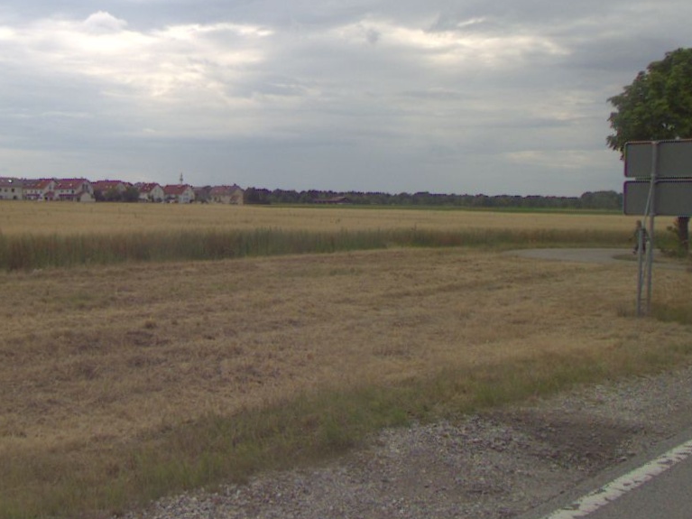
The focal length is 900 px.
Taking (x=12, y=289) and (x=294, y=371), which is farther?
(x=12, y=289)

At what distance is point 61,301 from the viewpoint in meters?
14.0

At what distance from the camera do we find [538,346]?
11.5m

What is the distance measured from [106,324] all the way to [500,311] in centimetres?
704

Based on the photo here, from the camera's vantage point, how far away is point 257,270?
21.9 meters

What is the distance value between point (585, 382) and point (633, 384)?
0.45 metres

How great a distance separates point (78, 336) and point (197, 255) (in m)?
16.5

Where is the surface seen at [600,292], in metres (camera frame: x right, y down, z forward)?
(4.84, 0.61, 19.05)

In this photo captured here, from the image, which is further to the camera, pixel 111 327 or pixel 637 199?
pixel 637 199

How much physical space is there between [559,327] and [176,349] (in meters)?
6.59

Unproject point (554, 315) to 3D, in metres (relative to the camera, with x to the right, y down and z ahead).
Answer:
(3.29, 0.86, 15.69)

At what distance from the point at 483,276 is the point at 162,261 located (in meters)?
7.94

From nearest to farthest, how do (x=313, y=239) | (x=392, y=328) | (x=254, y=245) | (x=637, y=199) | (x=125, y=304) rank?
(x=392, y=328) < (x=125, y=304) < (x=637, y=199) < (x=254, y=245) < (x=313, y=239)

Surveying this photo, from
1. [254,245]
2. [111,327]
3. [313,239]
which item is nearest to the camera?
[111,327]

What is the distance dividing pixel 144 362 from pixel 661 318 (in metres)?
9.23

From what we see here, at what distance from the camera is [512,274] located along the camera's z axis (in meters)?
23.8

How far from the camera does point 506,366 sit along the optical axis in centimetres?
962

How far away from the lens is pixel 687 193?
16.4 metres

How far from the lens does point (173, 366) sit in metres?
8.74

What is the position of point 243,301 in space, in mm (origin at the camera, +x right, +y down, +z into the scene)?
(-1753, 678, 15149)

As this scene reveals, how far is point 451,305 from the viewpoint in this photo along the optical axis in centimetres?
1651

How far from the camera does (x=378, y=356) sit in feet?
33.3

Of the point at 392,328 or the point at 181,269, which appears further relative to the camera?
the point at 181,269
